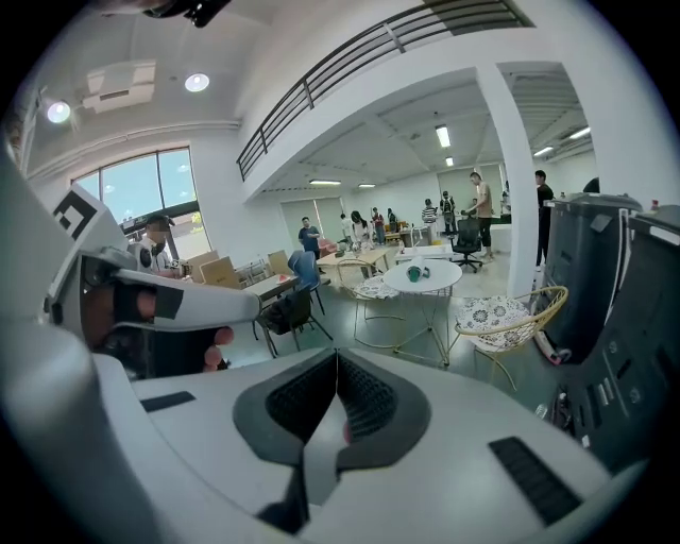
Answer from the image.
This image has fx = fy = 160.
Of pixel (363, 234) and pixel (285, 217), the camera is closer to pixel (363, 234).
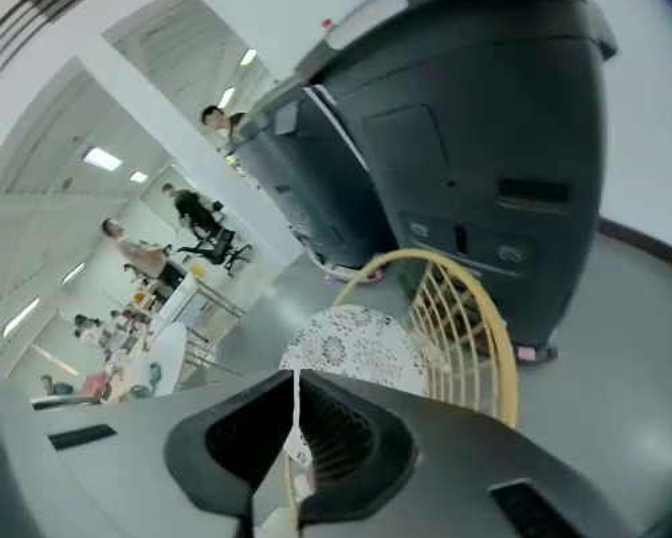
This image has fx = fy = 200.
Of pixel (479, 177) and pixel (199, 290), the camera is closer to pixel (479, 177).
